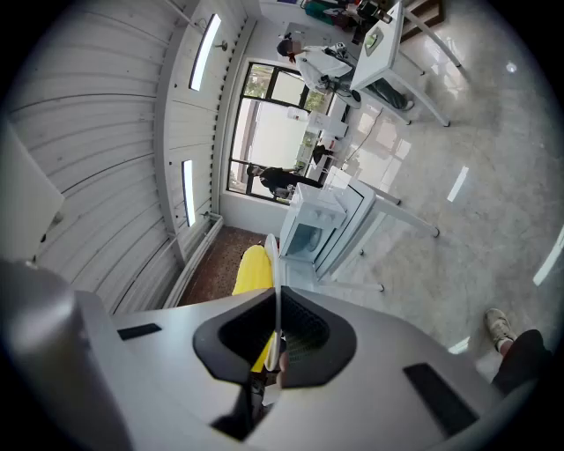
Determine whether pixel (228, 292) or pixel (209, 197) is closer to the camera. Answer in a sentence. Pixel (228, 292) sits closer.
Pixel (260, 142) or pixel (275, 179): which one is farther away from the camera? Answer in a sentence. The farther one is pixel (260, 142).
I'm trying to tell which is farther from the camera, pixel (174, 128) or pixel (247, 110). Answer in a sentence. Pixel (247, 110), it's more distant.
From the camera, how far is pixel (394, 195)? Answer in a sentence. It's roughly 3.7ft from the lens.
